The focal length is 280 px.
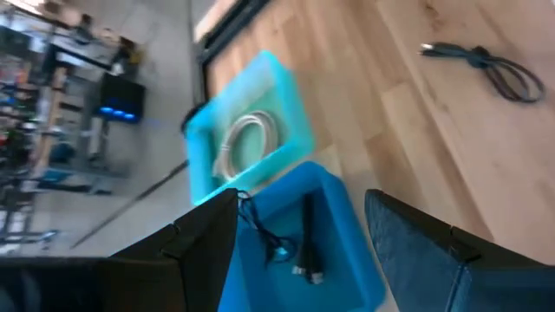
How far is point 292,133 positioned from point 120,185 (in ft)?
11.47

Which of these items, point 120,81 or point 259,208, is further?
point 120,81

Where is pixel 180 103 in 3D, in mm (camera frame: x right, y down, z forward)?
(-971, -539, 2747)

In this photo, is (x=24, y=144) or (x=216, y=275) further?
(x=24, y=144)

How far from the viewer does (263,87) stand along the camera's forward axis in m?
0.55

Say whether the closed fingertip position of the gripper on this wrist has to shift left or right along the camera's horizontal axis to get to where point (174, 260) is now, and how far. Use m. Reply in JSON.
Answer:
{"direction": "left", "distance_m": 0.032}

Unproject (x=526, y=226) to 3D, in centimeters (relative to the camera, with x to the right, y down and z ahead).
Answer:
(22.5, 6.2, 25.3)

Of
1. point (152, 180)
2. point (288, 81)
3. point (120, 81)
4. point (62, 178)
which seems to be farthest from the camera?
point (120, 81)

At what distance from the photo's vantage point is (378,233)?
9.4 centimetres

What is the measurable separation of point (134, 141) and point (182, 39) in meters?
1.31

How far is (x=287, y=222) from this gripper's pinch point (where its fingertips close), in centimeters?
34.2

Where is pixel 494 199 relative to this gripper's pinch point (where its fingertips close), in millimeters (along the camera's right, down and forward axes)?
(201, 22, 163)

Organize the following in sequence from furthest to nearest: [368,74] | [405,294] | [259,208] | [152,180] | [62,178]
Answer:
[62,178], [152,180], [259,208], [368,74], [405,294]

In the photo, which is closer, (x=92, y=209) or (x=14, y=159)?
(x=14, y=159)

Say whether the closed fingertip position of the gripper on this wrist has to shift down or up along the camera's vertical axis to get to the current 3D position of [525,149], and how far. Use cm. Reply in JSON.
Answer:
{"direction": "up", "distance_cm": 2.8}

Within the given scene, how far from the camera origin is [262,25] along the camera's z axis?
1.989 ft

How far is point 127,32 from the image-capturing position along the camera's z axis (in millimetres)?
4377

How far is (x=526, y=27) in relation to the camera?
0.932 ft

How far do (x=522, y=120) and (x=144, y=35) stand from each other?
14.899 ft

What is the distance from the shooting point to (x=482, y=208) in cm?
27.8

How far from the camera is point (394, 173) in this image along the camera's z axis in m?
0.35

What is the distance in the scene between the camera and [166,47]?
130.62 inches

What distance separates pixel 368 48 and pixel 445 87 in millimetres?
131

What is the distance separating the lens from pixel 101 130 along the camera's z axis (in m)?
3.37

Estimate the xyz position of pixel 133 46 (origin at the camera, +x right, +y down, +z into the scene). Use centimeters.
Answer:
(-216.6, -166.5, 413.4)

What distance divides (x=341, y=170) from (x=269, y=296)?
22.6 centimetres

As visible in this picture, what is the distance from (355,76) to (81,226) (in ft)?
15.53
